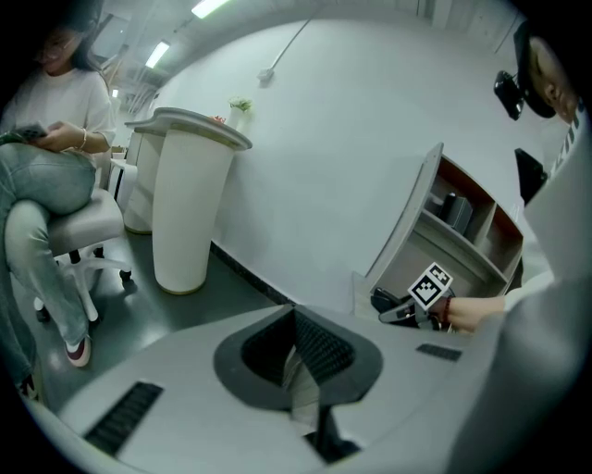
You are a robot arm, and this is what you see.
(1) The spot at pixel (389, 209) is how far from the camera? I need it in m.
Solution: About 0.52 m.
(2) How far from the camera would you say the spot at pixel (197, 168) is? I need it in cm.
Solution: About 39 cm.
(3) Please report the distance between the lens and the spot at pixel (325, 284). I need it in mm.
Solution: About 673 mm.
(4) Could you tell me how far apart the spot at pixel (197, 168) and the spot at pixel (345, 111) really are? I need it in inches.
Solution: About 27 in.
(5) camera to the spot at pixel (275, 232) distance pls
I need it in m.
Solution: About 0.74 m.
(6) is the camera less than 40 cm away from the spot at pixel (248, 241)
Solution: No.
